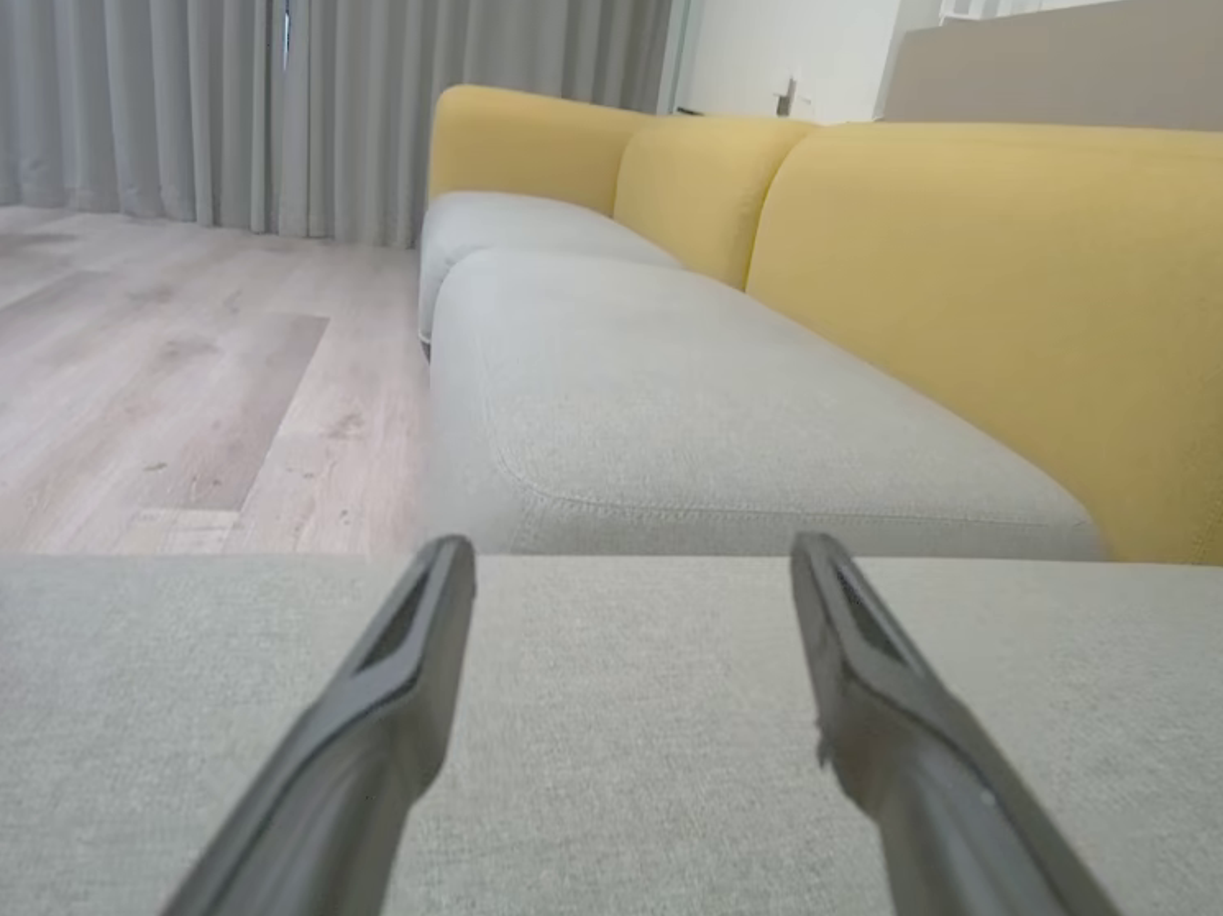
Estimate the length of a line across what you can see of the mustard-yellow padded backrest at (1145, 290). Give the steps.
Real span ≈ 41.8 cm
Endpoints: (1108, 542), (1169, 131)
Span in pixels = sqrt((1169 - 1108)^2 + (542 - 131)^2) = 416 px
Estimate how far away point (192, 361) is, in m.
1.69
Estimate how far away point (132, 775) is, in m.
0.23
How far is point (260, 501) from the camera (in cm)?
118.2
